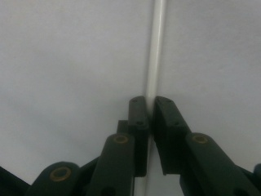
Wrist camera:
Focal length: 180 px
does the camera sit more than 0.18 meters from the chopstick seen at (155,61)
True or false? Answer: False.
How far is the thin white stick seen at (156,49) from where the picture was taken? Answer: 0.107 meters.
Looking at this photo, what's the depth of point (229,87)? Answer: 0.107 meters.
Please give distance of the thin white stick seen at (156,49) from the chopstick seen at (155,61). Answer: 0.007 meters.
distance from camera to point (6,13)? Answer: 0.108 meters.
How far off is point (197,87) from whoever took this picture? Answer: 0.108 meters.
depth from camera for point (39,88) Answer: 0.114 meters.
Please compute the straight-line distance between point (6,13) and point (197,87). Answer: 0.125 meters.
